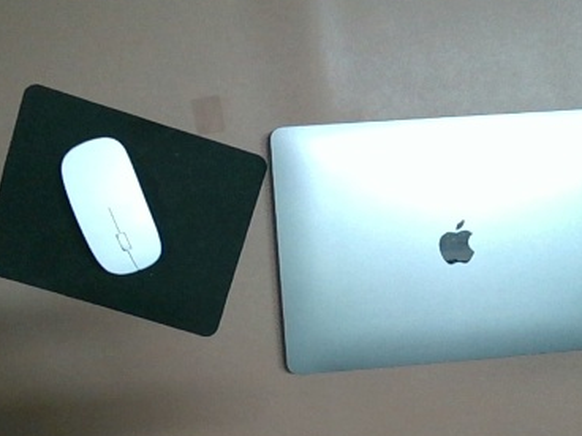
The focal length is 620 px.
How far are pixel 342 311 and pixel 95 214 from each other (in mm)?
219

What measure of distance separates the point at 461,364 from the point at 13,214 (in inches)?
16.00

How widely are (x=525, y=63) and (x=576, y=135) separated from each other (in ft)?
0.245

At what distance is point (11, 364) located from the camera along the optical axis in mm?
514

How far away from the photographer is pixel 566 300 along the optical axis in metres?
0.537

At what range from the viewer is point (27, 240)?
511mm

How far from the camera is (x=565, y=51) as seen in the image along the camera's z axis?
1.753 ft

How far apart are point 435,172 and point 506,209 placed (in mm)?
70

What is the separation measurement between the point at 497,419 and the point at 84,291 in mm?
384

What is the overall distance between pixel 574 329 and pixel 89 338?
0.428m

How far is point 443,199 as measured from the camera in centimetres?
52.6

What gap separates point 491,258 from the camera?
1.739ft

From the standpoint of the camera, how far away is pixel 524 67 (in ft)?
1.747

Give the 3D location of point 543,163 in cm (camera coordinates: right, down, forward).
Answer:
(21.6, -4.6, 53.1)

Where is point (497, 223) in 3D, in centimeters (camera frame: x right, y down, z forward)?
(17.7, 0.6, 52.9)

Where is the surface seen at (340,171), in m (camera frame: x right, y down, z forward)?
(0.041, -0.038, 0.519)

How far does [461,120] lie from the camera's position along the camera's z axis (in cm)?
52.6

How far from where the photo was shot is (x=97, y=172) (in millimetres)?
492
